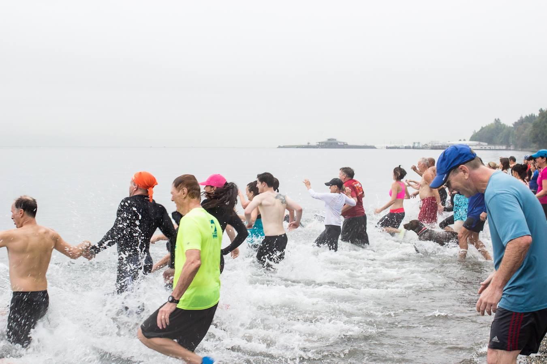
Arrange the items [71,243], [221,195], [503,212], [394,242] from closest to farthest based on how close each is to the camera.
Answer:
[503,212] < [221,195] < [394,242] < [71,243]

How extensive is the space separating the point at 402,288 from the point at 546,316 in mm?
5265

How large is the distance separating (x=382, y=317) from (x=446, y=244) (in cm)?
542

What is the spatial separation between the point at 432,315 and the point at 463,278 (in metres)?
2.55

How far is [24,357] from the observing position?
5.28 metres

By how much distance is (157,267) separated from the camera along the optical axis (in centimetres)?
659

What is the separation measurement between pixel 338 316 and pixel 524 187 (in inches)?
161

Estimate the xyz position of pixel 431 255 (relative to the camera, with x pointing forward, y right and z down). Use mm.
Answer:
(11242, 3633, 1698)

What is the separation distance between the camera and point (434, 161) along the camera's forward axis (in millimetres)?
12789

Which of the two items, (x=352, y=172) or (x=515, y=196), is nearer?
(x=515, y=196)

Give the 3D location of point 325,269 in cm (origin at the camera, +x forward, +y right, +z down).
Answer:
(973, 103, 174)

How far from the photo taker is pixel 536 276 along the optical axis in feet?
10.4

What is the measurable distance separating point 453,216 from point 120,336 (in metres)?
8.77

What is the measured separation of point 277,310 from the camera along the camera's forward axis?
7051 mm

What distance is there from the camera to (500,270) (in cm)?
312

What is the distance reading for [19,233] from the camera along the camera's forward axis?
16.8 feet

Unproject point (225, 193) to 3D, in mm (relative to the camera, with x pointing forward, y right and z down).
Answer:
(6230, -606, 152)

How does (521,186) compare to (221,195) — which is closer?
(521,186)

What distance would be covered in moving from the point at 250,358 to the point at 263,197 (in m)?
3.35

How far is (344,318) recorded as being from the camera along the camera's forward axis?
6707 mm

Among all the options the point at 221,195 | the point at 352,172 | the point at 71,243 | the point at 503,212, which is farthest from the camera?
the point at 71,243

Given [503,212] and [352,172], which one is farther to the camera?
[352,172]

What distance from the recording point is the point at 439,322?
652 centimetres
